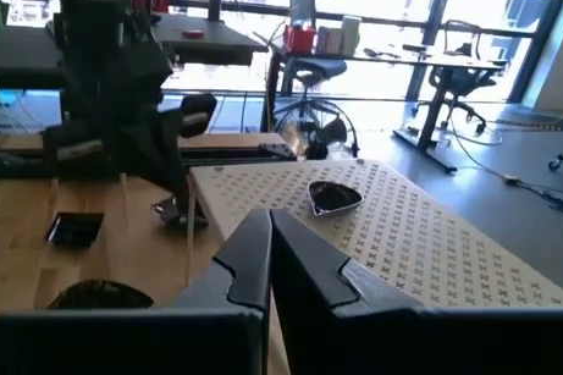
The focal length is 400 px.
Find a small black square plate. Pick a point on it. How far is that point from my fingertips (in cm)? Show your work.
Where the fingertips would meet: pixel (274, 222), depth: about 10.9 cm
Small black square plate: pixel (72, 233), depth: about 50.9 cm
Forward = object depth - fingertip depth = 50.9 - 10.9 = 40.0 cm
Right of the fingertips: about -22.2 cm
Down from the fingertips: about 8.3 cm
Total distance = sqrt(forward^2 + right^2 + down^2) = sqrt(40.0^2 + (-22.2)^2 + 8.3^2) = 46.5 cm
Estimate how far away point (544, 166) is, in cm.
313.4
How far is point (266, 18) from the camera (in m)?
3.47
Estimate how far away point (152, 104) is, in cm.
38.8
